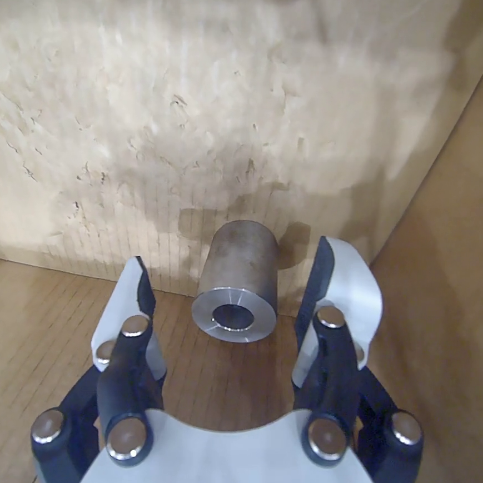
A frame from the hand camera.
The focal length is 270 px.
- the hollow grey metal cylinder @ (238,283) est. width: 3.7 cm.
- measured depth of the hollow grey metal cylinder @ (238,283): 11.8 cm.
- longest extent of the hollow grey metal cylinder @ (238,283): 6.4 cm.
